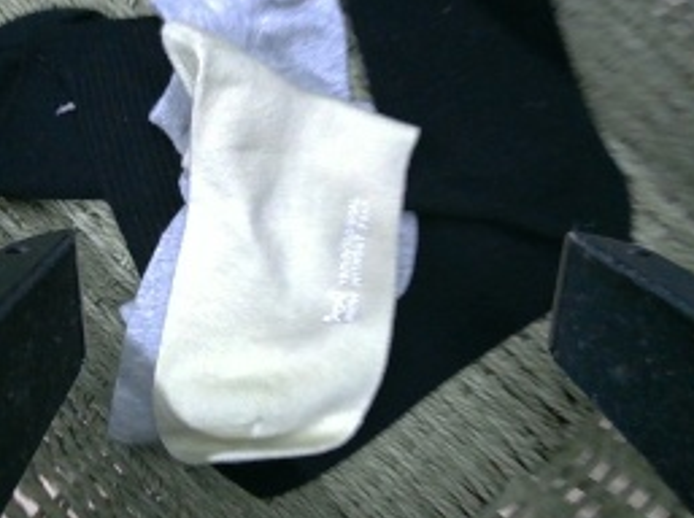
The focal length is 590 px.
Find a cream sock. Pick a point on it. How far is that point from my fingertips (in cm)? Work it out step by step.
Where the fingertips would meet: pixel (312, 257), depth: about 11.2 cm
Cream sock: pixel (282, 306), depth: about 19.4 cm
Ahead = object depth - fingertip depth = 19.4 - 11.2 = 8.2 cm
Right of the fingertips: about -0.4 cm
Down from the fingertips: about 2.1 cm
Total distance = sqrt(ahead^2 + right^2 + down^2) = sqrt(8.2^2 + (-0.4)^2 + 2.1^2) = 8.5 cm
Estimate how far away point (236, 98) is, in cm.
17.6
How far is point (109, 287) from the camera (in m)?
0.230
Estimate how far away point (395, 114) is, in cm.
21.6
